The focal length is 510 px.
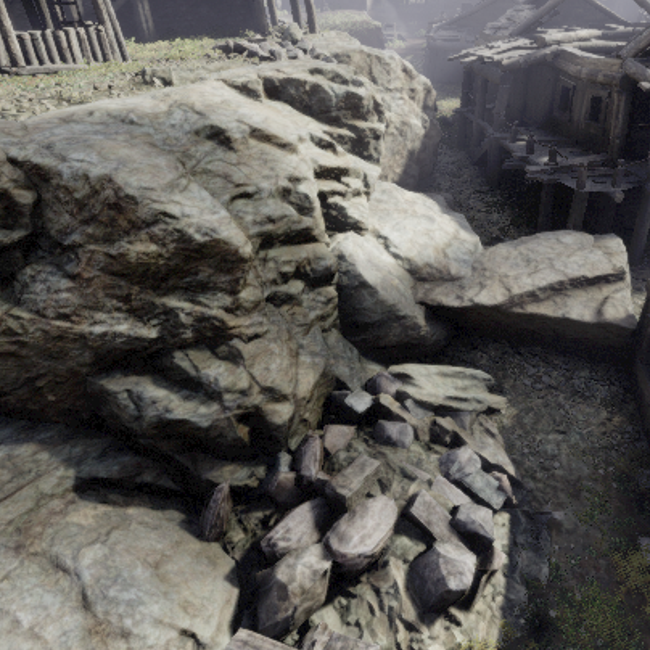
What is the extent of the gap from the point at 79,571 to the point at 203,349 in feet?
11.5

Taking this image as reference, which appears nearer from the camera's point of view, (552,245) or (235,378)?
(235,378)

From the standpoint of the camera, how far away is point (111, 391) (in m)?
9.24

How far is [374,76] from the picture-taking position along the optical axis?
1793 cm

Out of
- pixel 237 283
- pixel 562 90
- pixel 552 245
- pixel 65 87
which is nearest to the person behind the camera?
pixel 237 283

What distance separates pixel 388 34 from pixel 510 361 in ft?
153

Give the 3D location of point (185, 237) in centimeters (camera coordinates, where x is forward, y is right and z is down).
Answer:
(876, -224, -151)

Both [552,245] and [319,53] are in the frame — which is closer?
[552,245]

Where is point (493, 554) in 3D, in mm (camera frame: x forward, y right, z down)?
(8513, 2757, 3632)

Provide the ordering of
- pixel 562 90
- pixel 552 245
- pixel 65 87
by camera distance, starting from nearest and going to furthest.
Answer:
pixel 65 87 → pixel 552 245 → pixel 562 90

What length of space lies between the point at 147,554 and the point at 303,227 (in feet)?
21.4

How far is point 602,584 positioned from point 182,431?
24.2 feet

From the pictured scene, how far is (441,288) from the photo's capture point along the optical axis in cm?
1266

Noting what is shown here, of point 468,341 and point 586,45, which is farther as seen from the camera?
point 586,45

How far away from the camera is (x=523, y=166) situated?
1699 centimetres

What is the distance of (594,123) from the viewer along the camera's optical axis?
16.3 m

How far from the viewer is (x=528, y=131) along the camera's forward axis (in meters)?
19.4

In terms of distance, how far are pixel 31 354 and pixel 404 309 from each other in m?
7.31

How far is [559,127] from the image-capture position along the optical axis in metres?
18.8

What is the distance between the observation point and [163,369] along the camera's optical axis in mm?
9462

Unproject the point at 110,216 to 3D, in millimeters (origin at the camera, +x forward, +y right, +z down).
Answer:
(8674, -3399, -1815)

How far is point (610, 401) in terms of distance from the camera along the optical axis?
11.2 metres

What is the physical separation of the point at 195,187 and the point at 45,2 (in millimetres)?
12972
